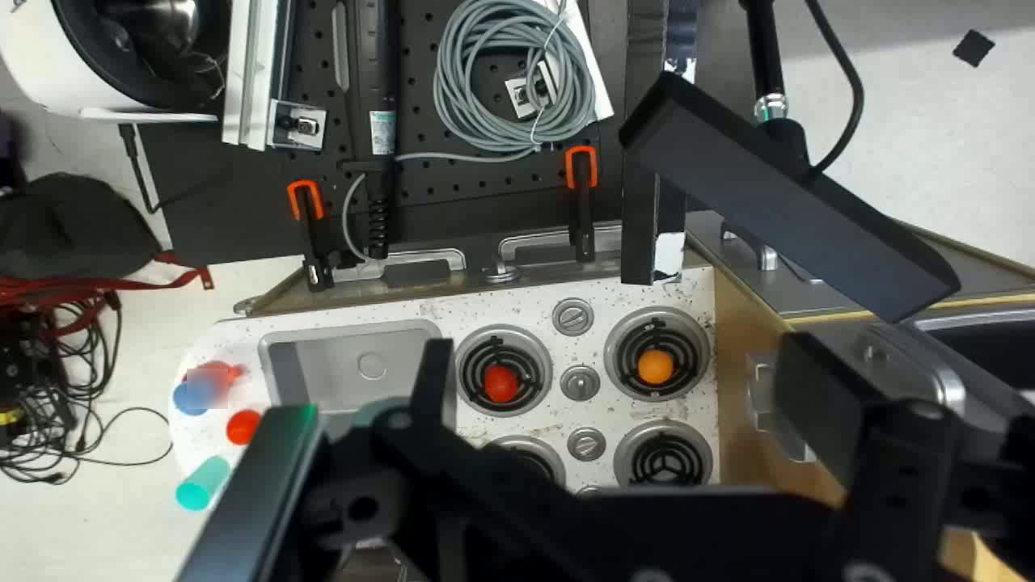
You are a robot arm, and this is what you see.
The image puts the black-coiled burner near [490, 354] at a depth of 0.768 metres.
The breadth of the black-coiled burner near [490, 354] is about 0.106 metres.
